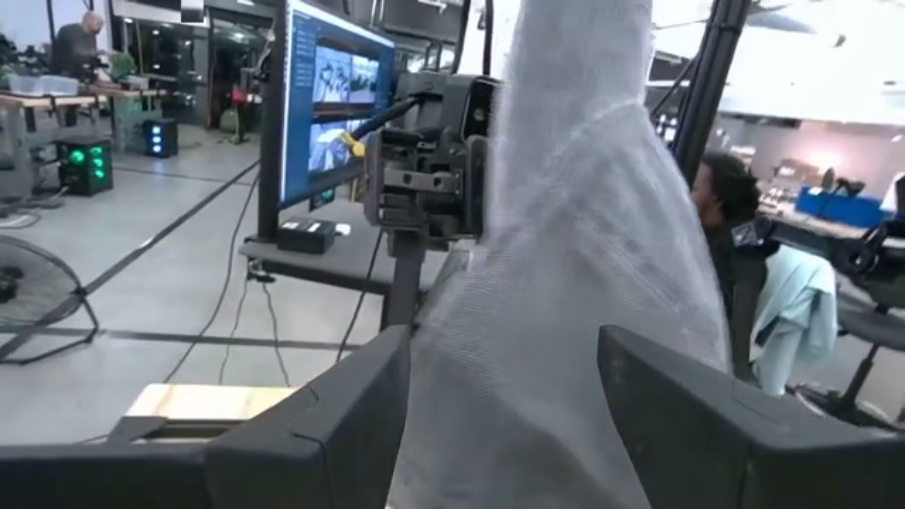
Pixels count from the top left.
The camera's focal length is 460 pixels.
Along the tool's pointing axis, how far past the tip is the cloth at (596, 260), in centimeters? About 2.4 centimetres.
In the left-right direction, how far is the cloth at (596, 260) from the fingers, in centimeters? Right: 2.9 centimetres.
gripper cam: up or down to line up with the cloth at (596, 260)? Up.
